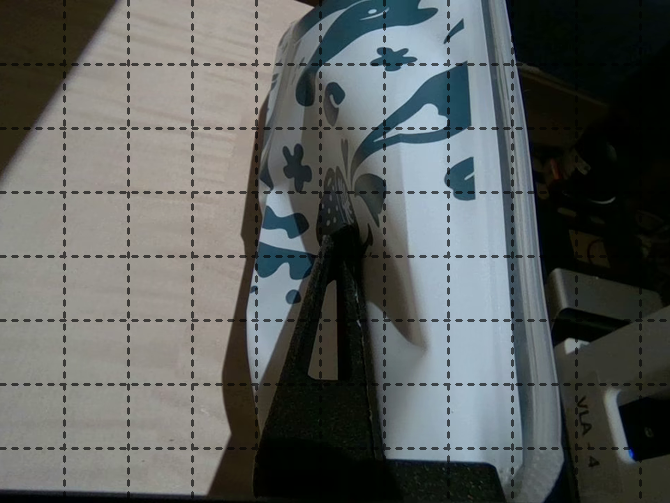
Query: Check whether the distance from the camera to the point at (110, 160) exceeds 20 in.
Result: no
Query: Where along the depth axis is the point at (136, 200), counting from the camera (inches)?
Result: 7.2 in
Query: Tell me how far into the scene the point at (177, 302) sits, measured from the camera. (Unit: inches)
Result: 6.6 in
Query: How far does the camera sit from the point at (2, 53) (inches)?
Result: 7.9 in
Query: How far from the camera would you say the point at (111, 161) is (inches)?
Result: 7.5 in
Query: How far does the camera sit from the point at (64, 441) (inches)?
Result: 5.1 in
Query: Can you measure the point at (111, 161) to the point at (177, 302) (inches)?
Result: 2.8 in
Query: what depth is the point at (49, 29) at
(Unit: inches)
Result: 8.6 in
